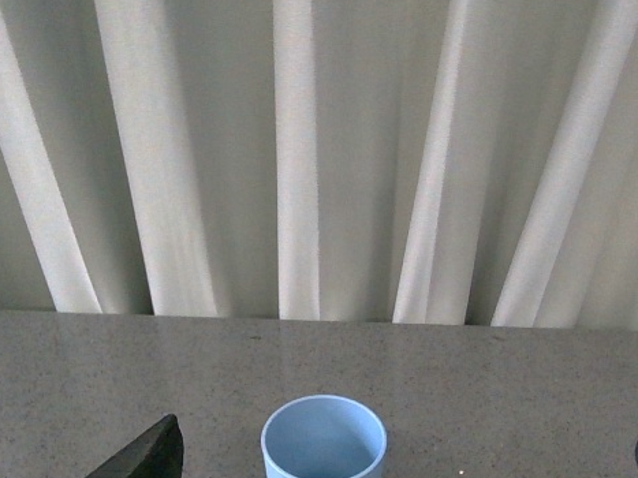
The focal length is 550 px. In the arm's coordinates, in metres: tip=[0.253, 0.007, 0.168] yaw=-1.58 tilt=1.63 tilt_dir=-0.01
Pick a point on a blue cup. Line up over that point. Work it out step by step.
Blue cup: at (324, 441)
Going straight down, the gripper lands: below the image
Gap right in the image ≈ -0.024 m
Gap up in the image ≈ 0.231 m
Image right, in the arm's axes = (cos(yaw), sin(yaw)) = (cos(-1.58), sin(-1.58)) = (-0.009, -1.000)
Image up, in the arm's axes = (-sin(yaw), cos(yaw)) = (1.000, -0.009)
Move = gap right × image right + gap up × image up = -0.024 × (-0.009, -1.000) + 0.231 × (1.000, -0.009) = (0.231, 0.022) m
Goal = tip + move = (0.253, 0.007) + (0.231, 0.022) = (0.484, 0.029) m
Length of the move = √(0.231² + 0.022²) = 0.232 m
Lined up before moving (within 0.02 m)? 0.232 ≥ 0.02, so no
